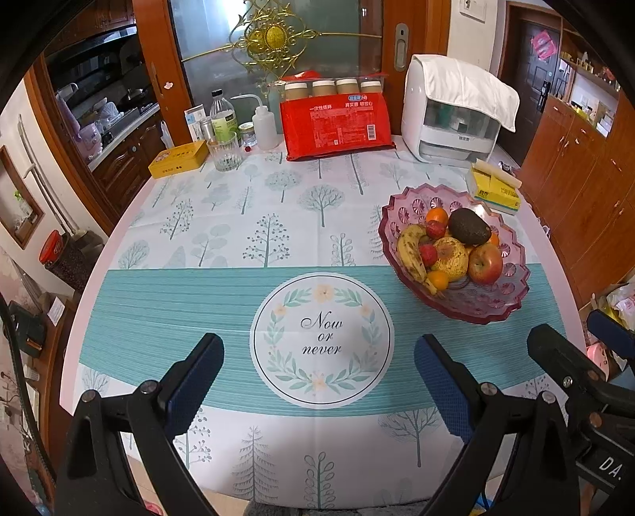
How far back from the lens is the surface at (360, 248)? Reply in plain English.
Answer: The depth is 0.416 metres.
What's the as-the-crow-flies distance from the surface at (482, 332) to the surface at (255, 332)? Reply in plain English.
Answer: Straight line: 0.355 metres.
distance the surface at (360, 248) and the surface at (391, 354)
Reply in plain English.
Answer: The distance is about 0.188 metres.
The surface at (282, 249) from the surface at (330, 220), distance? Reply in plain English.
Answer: My estimate is 0.108 metres.
